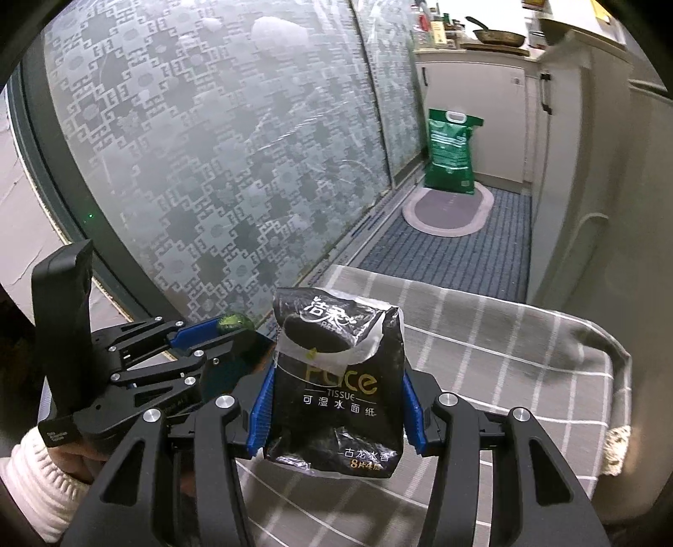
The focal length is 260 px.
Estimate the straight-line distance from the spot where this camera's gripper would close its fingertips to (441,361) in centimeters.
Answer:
9.6

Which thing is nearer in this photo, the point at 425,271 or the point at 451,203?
the point at 425,271

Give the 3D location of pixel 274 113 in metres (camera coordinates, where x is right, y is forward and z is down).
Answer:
(-0.142, 0.492, -0.394)

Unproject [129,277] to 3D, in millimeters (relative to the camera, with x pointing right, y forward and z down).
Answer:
(-367, 353, -11)

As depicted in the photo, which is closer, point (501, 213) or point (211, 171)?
point (211, 171)

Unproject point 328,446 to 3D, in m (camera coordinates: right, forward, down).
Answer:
(-0.003, 0.083, 0.061)

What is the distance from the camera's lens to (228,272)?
0.55m

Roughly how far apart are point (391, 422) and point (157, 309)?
0.49 meters

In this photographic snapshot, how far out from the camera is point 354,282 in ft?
0.76

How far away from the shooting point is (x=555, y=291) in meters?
0.40

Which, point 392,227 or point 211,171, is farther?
point 392,227

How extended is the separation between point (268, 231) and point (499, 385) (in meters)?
0.57

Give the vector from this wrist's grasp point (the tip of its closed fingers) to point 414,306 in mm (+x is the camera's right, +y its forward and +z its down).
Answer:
(63, 74, -18)

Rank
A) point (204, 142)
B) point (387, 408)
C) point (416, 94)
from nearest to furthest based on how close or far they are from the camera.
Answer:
point (387, 408) < point (204, 142) < point (416, 94)

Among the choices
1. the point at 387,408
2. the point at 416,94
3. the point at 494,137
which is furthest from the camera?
the point at 416,94

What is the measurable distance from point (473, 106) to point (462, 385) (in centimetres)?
128.5

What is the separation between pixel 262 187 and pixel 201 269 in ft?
0.75

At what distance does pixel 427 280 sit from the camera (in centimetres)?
81.7

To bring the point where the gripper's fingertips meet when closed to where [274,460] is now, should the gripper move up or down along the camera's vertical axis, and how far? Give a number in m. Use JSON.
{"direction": "down", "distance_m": 0.030}

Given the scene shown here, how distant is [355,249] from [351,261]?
0.144ft

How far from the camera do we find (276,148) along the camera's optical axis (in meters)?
0.54

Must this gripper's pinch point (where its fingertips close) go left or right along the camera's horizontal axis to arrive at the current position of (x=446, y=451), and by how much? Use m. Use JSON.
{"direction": "right", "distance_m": 0.029}

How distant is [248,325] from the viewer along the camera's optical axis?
0.20m

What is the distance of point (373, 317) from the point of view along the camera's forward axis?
9.7cm

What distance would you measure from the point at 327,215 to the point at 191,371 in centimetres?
68.3

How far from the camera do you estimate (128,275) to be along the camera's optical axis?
35.1 centimetres

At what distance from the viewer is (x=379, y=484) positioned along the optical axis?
0.403 ft
